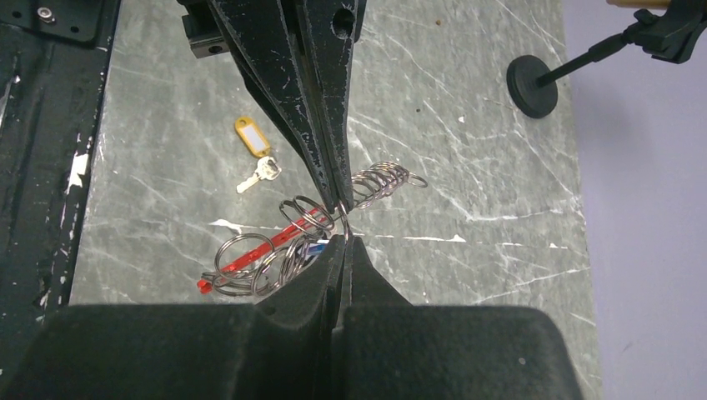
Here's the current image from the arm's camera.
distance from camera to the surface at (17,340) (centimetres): 28.1
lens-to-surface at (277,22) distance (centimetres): 11.3
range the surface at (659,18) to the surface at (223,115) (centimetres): 52.8
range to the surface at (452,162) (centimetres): 51.4
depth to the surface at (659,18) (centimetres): 43.5
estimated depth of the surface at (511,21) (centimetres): 63.1
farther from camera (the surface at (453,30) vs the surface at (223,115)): surface at (453,30)
